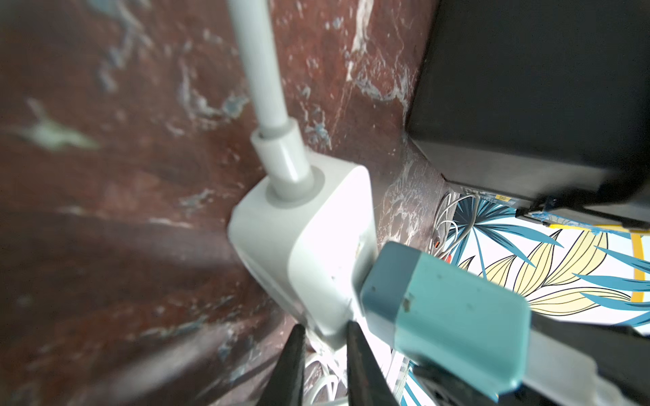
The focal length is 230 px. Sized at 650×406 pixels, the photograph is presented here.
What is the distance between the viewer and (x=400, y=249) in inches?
3.38

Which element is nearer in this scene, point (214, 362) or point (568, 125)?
point (214, 362)

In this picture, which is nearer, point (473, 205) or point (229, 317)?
point (229, 317)

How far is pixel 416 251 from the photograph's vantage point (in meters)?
0.08

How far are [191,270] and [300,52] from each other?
0.220 feet

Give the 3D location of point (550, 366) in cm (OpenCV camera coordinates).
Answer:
(6.2, 4.2, 6.2)

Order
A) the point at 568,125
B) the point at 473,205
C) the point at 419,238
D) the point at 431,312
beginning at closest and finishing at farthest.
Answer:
the point at 431,312 < the point at 568,125 < the point at 419,238 < the point at 473,205

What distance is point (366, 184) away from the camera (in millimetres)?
72

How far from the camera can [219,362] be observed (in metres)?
0.08

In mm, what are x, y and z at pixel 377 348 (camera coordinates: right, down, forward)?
(47, 122, 201)

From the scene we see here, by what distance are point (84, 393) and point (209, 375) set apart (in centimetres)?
3.3

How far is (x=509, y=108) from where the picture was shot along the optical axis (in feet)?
0.39

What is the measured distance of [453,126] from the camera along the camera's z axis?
5.35 inches

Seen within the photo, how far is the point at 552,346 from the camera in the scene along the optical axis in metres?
0.06

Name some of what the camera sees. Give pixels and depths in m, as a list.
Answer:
- teal charger (446,316): 0.069 m
- white power strip (309,245): 0.058 m

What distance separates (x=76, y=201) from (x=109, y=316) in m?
0.02

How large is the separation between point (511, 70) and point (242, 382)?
18.8 cm

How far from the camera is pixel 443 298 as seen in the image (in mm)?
72
